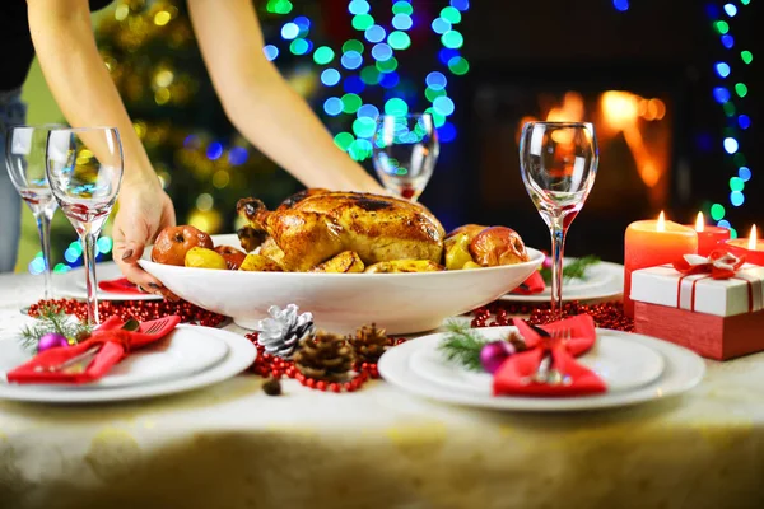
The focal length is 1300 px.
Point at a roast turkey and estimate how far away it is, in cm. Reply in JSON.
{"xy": [344, 229], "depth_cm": 131.9}
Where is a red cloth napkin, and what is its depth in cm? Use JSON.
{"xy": [101, 360], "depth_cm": 110.1}
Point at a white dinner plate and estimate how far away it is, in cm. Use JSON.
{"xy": [653, 391], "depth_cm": 105.2}
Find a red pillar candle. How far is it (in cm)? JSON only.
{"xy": [653, 248], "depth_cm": 133.8}
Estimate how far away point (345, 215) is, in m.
1.325
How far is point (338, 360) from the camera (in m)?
1.138
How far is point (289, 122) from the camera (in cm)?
186.6
